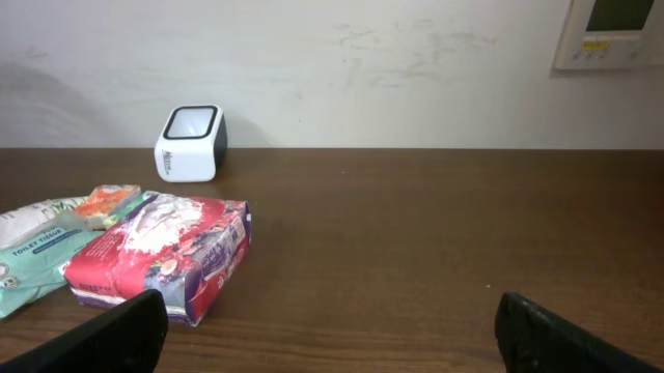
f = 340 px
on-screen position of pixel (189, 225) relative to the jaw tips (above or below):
above
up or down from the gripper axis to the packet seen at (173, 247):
down
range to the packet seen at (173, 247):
0.296 m
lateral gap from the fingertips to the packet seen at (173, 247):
left 0.138 m
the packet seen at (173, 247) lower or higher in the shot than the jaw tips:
higher
